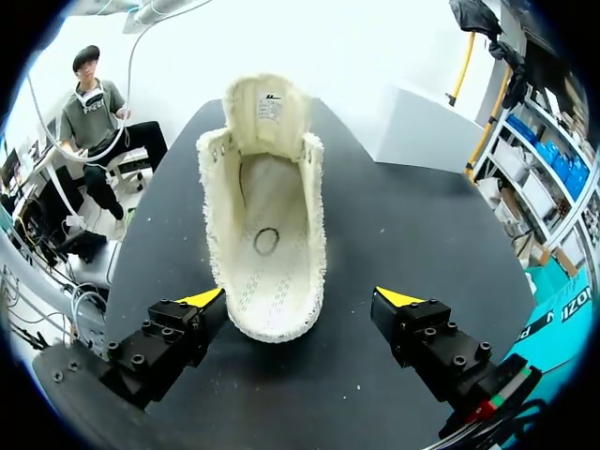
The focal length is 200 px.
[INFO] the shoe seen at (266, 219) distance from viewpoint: 195 mm
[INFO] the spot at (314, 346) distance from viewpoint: 133 mm
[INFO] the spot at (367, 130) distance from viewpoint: 325 mm
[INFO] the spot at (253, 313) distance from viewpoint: 134 mm
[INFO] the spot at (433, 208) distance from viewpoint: 259 mm
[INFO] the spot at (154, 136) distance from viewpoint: 975 mm
